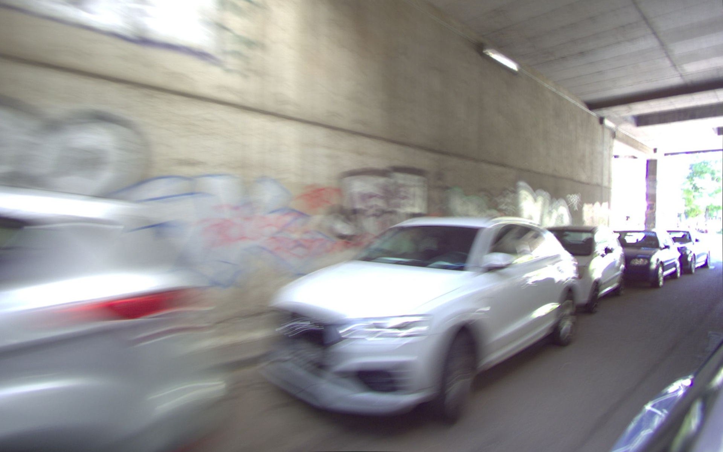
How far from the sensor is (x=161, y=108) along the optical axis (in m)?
3.86

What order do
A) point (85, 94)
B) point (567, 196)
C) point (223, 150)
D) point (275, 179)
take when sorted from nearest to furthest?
1. point (85, 94)
2. point (223, 150)
3. point (275, 179)
4. point (567, 196)

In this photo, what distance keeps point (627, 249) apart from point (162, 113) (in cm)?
1072

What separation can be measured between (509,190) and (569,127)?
4.07 metres

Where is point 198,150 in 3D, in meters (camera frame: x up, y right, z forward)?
(0.75, -1.73, 4.10)

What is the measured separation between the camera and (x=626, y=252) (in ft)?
26.9

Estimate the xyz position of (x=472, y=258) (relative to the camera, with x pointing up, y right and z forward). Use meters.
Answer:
(-0.33, 1.07, 3.44)

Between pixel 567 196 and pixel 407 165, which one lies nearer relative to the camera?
pixel 407 165

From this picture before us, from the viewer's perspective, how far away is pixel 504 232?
3934 millimetres

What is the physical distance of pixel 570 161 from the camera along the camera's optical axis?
11.2m

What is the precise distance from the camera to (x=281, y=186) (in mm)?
4762

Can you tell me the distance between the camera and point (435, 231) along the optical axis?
3956mm

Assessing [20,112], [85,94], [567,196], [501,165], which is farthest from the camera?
[567,196]

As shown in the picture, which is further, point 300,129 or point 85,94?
point 300,129

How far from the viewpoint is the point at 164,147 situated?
386cm

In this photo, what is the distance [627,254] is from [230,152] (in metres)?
8.56

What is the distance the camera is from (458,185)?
24.0 feet

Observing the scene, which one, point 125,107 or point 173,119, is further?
point 173,119

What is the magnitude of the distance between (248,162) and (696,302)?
340 inches

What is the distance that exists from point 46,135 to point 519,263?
4.52 metres

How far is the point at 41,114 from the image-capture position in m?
3.22

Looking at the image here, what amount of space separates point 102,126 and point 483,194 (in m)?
6.79

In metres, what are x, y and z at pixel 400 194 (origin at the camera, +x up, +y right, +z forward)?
(0.44, 0.74, 6.25)
